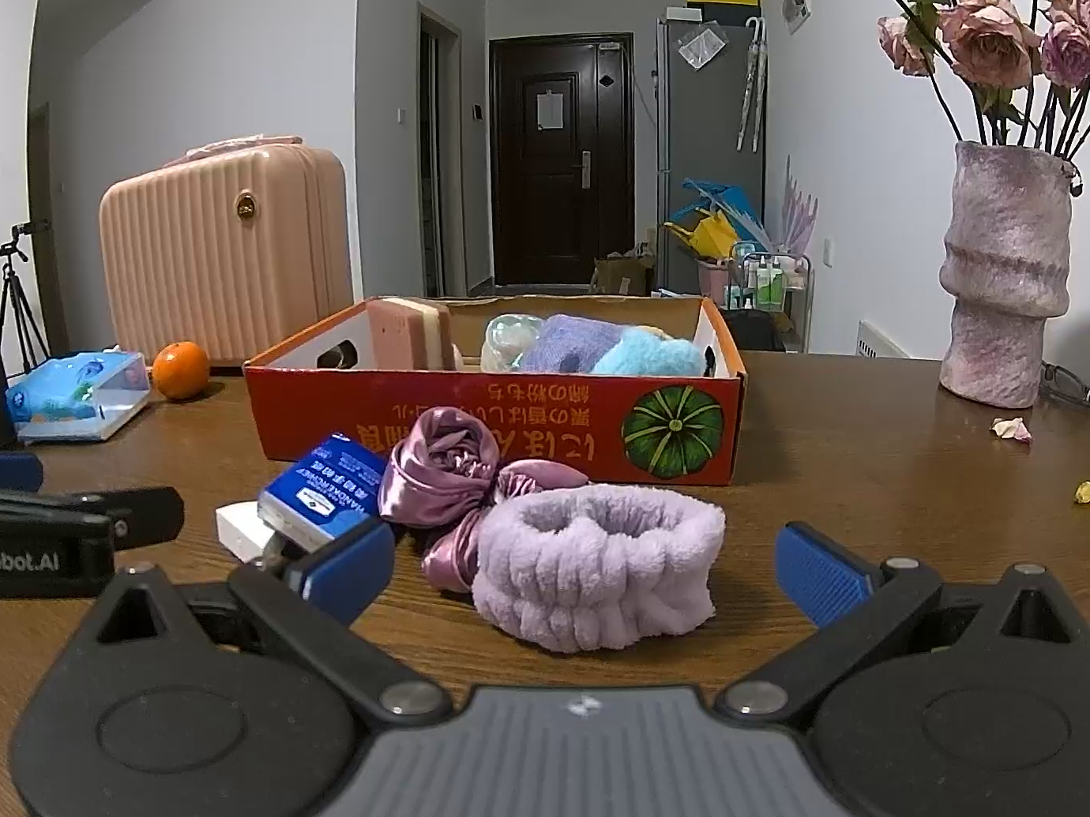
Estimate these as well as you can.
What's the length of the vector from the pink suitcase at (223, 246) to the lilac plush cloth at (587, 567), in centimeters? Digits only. 51.7
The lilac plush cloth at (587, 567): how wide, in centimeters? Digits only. 8.8
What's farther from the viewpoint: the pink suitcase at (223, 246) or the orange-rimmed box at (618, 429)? pink suitcase
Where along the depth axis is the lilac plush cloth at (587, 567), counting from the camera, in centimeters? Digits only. 19.8
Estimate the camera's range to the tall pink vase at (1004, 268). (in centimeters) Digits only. 40.7
